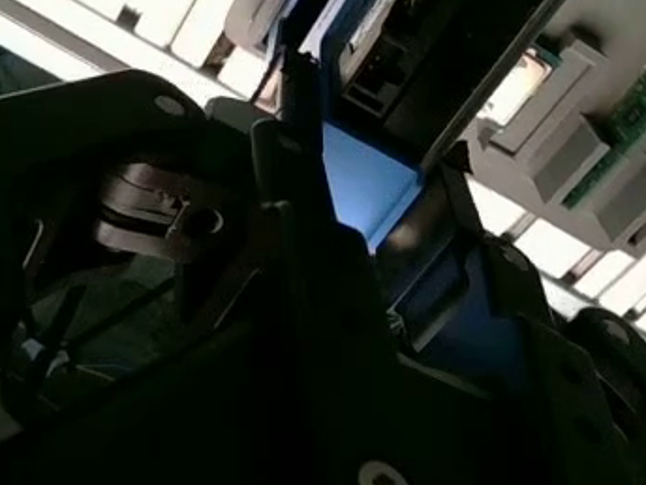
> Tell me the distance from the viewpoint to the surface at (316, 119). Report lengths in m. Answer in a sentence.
The range from the camera to the surface at (316, 119) is 0.129 m.
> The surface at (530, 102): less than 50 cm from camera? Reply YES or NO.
YES
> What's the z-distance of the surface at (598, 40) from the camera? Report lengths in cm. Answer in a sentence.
The distance from the camera to the surface at (598, 40) is 29.3 cm.
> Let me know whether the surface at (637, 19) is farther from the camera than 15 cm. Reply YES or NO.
YES
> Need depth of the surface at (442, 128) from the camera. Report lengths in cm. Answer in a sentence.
The z-distance from the camera to the surface at (442, 128) is 13.6 cm.
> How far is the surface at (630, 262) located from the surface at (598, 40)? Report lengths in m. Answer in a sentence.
The distance from the surface at (630, 262) to the surface at (598, 40) is 0.117 m.
